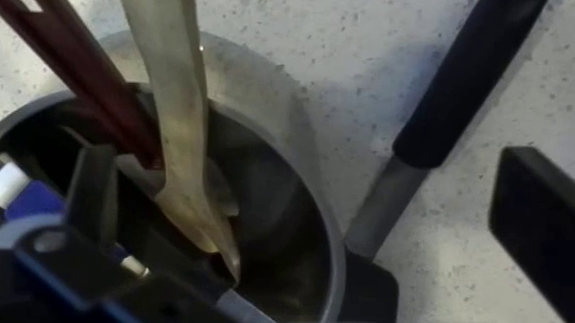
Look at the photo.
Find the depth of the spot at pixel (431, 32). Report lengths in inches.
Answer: 14.2 inches
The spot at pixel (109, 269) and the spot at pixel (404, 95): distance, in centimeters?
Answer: 28.9 centimeters
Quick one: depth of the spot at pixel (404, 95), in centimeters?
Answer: 37.6 centimeters
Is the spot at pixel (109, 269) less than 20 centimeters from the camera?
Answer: yes
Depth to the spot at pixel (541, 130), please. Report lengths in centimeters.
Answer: 38.7 centimeters
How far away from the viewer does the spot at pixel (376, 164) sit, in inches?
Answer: 15.6 inches
